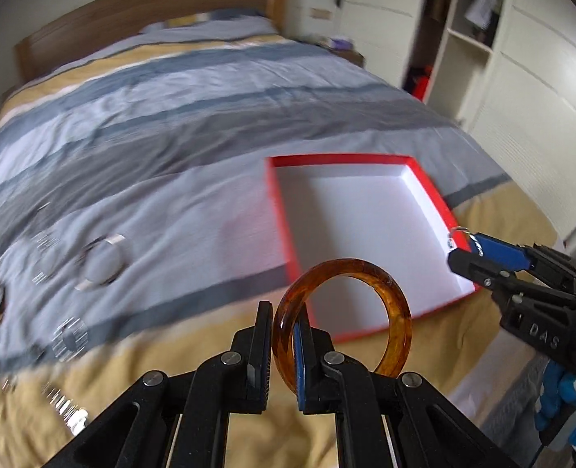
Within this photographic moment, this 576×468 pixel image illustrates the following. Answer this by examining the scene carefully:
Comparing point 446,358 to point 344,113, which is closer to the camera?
point 446,358

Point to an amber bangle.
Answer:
(342, 317)

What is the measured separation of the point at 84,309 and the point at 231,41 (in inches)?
54.32

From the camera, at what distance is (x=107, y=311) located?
0.190 m

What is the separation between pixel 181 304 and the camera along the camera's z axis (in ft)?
0.683

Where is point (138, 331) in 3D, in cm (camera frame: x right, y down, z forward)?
(-13.3, 8.6, 18.4)

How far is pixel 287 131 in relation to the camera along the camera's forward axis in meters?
0.395

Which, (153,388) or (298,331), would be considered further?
(298,331)

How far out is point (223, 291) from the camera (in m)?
0.222

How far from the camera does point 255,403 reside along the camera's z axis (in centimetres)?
6.5

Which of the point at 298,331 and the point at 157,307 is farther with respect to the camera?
the point at 157,307

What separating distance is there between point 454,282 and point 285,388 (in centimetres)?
22.6

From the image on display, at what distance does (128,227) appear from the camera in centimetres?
25.5

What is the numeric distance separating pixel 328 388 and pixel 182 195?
28.4 centimetres

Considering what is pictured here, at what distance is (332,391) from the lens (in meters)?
0.067

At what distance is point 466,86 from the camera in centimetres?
119.4

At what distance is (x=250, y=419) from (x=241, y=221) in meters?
0.198

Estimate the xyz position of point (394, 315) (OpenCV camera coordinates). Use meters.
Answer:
(0.055, 0.041, 0.116)
